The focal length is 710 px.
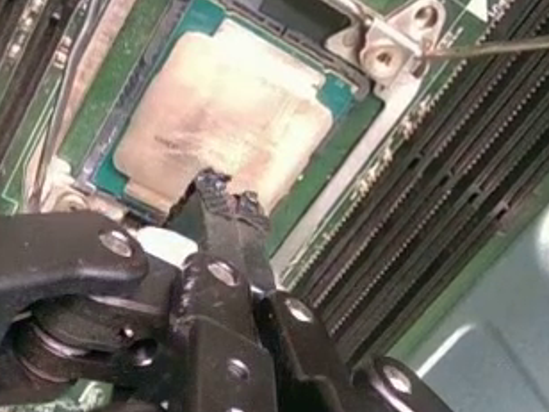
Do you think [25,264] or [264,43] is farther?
[264,43]

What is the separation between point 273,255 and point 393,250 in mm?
33

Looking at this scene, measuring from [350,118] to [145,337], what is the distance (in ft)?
0.310

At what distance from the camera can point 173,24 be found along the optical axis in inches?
6.41

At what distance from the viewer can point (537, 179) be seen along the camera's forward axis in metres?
0.202

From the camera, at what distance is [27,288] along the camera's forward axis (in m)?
0.090

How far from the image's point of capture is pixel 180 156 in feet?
0.566

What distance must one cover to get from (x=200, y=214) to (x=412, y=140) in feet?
0.223

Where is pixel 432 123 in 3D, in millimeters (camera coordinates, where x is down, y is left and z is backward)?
(-20, -38, -186)

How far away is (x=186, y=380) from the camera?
8.2 cm

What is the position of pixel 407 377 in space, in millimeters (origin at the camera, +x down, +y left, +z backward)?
(30, -23, -124)

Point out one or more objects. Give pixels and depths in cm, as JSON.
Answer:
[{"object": "flat silvery chip", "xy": [230, 113], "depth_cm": 16.9}]

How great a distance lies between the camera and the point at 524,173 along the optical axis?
0.201m

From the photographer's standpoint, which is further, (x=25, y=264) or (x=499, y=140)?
(x=499, y=140)

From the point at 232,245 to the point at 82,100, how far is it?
0.188 ft

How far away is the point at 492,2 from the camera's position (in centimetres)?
17.7

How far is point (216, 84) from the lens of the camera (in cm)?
16.6

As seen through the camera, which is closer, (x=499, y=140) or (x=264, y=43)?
(x=264, y=43)
